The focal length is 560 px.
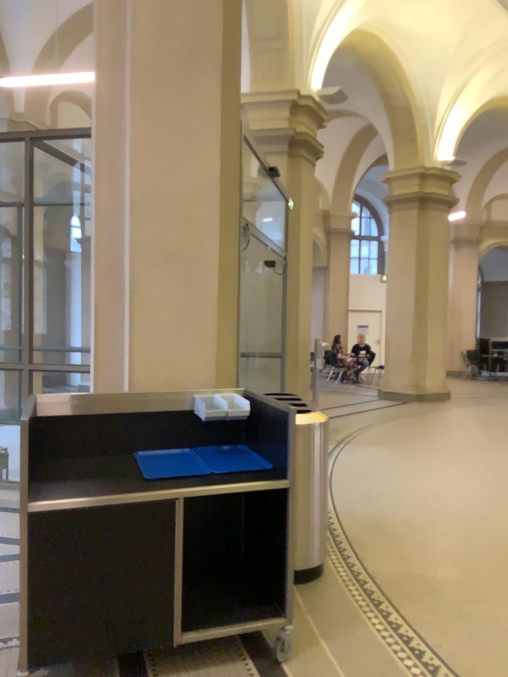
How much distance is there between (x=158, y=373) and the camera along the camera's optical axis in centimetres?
325

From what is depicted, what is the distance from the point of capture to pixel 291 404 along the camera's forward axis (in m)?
3.62

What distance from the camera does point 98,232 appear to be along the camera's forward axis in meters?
3.38

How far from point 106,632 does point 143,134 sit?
100 inches

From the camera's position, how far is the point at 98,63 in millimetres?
3312

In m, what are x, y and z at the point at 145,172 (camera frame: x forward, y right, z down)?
(3.20, -0.63, -0.94)

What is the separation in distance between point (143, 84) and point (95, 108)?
14.4 inches

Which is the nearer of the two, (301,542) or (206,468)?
(206,468)

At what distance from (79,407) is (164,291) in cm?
80

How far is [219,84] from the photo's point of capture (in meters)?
3.51

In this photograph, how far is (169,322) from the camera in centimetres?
325

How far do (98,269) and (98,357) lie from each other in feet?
1.73

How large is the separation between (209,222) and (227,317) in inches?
24.2

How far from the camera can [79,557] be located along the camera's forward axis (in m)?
2.34

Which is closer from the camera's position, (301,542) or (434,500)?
(301,542)

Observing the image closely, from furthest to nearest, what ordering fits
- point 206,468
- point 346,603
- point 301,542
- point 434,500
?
point 434,500 > point 301,542 > point 346,603 > point 206,468

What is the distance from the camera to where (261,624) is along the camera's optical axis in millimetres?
2662

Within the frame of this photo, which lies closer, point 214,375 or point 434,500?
point 214,375

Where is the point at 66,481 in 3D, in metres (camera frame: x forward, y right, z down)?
(2.68, -0.91, 0.69)

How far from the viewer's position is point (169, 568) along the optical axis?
247 cm

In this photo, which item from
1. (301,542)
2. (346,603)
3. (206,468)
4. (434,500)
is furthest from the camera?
(434,500)

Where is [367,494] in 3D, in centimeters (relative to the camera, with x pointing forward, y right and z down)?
(498, 100, 141)

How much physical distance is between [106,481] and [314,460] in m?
1.29
